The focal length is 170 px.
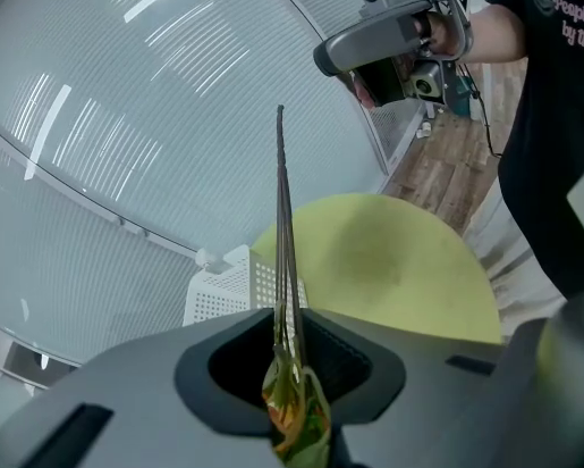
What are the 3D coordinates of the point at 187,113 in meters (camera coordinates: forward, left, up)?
(0.440, 0.348, 0.404)

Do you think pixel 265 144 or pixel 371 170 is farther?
pixel 371 170

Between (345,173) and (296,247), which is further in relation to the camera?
(345,173)

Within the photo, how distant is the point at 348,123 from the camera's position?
80.9cm

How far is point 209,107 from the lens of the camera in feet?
1.536

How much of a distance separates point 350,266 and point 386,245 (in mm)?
95

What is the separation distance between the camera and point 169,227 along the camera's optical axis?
0.573 meters

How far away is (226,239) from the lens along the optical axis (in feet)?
2.421

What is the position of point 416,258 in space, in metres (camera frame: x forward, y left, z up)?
(0.312, -0.260, -0.052)

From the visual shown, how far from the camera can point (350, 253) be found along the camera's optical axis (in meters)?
0.415

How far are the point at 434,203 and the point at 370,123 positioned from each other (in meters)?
0.649

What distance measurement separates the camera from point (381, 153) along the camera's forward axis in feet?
3.309

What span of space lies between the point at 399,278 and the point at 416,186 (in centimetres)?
105.0

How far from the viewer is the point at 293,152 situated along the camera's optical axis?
721 mm

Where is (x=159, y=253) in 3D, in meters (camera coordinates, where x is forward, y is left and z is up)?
(0.572, 0.524, -0.083)

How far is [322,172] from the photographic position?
858 mm

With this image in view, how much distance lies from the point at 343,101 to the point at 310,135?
0.288 m

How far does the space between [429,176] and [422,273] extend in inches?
43.18

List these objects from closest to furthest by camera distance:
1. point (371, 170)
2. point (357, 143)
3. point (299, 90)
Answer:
point (299, 90) → point (357, 143) → point (371, 170)

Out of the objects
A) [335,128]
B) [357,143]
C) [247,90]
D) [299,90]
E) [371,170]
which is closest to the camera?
[247,90]

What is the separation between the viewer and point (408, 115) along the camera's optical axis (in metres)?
1.063

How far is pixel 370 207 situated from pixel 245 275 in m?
0.371

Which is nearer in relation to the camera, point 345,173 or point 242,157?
point 242,157
